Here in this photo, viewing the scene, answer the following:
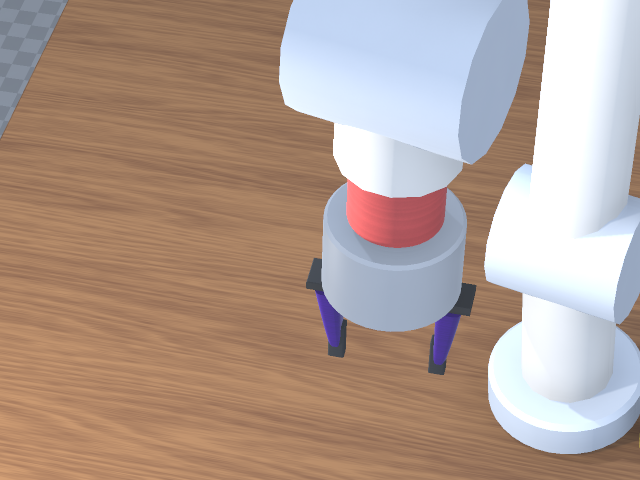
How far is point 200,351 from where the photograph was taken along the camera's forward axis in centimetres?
186.8

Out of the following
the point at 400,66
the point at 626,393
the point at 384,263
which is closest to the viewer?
the point at 400,66

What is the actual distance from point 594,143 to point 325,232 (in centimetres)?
37.4

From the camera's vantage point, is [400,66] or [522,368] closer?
[400,66]

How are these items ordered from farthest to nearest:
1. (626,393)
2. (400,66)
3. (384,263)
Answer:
(626,393) → (384,263) → (400,66)

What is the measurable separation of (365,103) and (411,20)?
48 mm

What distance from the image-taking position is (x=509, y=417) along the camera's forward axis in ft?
5.832

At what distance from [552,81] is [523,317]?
22.9 cm

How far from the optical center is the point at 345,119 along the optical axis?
1189 mm

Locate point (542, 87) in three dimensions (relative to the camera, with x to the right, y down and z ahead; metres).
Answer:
(0.152, -0.104, 1.604)

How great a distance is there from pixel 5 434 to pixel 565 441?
43.1 cm

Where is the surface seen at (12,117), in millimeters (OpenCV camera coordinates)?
(-270, -107, 2061)

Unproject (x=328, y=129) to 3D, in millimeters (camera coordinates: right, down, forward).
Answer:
(7, -96, 2032)

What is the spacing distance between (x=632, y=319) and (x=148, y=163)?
44.1 cm

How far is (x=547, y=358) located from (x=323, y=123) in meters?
0.389

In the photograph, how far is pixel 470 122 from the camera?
45.94 inches

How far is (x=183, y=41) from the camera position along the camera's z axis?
211.8 cm

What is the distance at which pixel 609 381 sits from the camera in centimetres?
178.2

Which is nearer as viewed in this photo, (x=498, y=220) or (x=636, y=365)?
(x=498, y=220)

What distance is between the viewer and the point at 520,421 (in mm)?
1769

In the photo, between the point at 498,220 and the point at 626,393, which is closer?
the point at 498,220

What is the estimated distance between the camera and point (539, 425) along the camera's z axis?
5.776ft

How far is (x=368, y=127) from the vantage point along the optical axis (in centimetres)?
118.6
